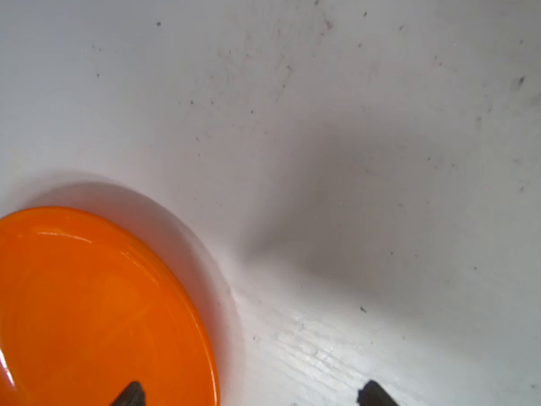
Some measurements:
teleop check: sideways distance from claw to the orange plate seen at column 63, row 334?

Left: 0.096m

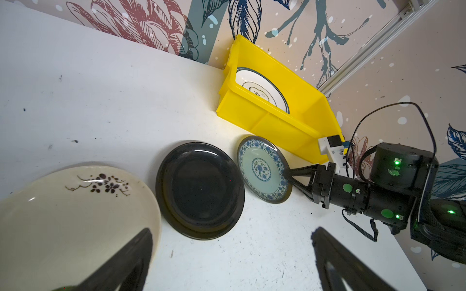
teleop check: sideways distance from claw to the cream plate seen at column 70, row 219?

Left: 0.178m

